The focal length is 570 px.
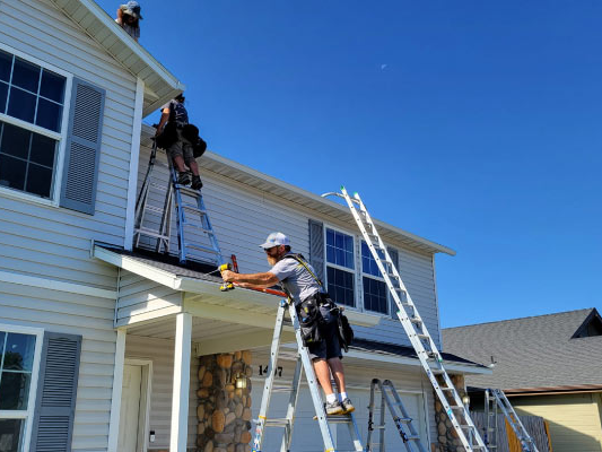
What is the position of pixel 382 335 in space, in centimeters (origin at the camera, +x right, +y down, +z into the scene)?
(166, 223, 1162)

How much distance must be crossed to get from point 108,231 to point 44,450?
233cm

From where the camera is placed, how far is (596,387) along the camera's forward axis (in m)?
14.0

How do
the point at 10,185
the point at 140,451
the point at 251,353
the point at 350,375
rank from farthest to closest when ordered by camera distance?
the point at 350,375, the point at 251,353, the point at 140,451, the point at 10,185

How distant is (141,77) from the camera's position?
7.17 meters

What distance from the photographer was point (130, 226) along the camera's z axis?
657 centimetres

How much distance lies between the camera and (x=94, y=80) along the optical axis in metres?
6.70

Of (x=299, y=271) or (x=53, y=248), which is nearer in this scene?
(x=299, y=271)

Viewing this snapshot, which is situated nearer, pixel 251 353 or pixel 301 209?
pixel 251 353

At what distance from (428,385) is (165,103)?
8637 mm

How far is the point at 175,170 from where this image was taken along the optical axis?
7.65 meters

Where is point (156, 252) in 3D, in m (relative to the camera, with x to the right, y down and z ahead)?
(-1.82, 0.34, 7.13)

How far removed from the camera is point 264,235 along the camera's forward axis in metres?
9.92

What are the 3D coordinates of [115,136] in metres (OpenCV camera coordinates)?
(-2.20, -1.07, 6.72)

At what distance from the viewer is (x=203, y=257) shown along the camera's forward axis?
862 cm

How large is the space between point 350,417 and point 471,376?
1555 centimetres

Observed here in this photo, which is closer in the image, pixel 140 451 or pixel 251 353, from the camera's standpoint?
pixel 140 451

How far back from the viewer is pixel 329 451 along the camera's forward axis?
374 cm

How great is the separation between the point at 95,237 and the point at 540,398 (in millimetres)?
13590

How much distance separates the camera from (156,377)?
7339 millimetres

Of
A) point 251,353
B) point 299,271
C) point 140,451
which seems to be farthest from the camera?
point 251,353

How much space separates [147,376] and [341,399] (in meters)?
3.76

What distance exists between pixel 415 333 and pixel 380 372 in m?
4.87
